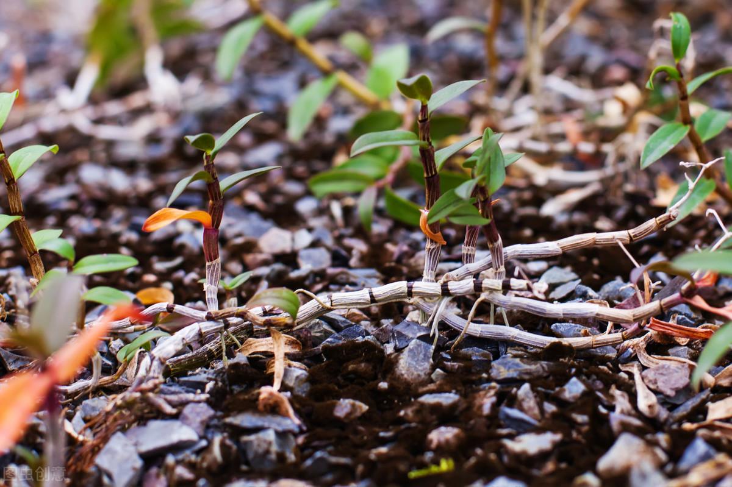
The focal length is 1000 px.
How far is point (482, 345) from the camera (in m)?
0.255
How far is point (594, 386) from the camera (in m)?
0.238
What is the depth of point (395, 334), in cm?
26.0
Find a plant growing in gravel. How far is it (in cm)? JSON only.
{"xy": [213, 202], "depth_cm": 24.6}
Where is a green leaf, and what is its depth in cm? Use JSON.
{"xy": [56, 312], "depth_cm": 19.7}
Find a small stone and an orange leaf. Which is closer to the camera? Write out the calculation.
Small stone: pixel (262, 422), depth ≈ 23.1 cm
Orange leaf: pixel (85, 344), depth ≈ 19.8 cm
Depths: 19.8 < 23.1
Closer to the camera: orange leaf
